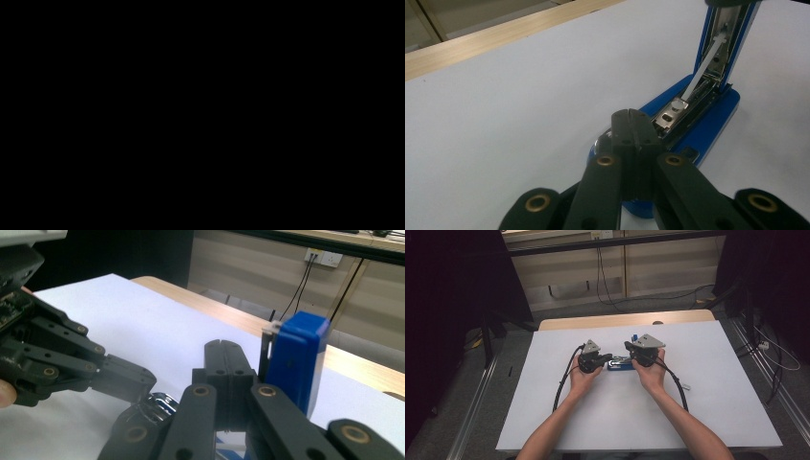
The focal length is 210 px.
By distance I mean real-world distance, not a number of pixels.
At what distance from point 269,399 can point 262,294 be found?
1410mm

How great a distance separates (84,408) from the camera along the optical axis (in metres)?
0.187

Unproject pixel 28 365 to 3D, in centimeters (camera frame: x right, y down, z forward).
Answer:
(-9.1, 1.1, 10.8)

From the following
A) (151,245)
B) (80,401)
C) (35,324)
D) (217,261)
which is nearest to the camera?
(35,324)

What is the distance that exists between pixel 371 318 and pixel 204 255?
42.99 inches

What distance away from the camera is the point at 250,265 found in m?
1.332

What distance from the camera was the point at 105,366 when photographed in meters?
0.142

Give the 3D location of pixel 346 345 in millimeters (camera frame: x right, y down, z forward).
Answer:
(846, 5, 1210)

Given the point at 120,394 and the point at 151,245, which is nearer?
the point at 120,394

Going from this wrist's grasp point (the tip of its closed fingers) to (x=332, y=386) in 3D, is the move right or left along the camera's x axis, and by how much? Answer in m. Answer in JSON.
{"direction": "right", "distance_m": 0.141}

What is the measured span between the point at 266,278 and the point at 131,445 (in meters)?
1.405

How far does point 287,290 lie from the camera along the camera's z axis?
1.277 metres

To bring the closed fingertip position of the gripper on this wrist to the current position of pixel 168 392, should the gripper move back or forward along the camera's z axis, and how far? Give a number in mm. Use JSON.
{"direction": "forward", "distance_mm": 98}

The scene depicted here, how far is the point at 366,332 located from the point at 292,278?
0.513 meters

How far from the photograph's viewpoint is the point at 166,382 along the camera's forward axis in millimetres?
221

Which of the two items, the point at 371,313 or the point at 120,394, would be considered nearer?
the point at 120,394

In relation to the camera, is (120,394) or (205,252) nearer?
(120,394)

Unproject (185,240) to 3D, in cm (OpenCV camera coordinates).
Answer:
(-8.7, -55.6, 110.2)

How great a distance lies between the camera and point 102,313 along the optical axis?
1.066 ft

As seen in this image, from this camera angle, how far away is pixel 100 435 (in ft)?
0.552

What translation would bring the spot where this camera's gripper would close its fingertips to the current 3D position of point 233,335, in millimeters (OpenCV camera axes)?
(37, -19, 192)

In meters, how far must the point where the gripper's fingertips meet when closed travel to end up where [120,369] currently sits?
0.076

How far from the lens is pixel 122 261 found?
853 mm

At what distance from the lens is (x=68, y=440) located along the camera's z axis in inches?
6.41

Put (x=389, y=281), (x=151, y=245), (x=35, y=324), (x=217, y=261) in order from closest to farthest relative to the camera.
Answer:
(x=35, y=324), (x=151, y=245), (x=389, y=281), (x=217, y=261)

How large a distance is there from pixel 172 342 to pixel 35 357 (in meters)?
0.175

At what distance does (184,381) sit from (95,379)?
100 mm
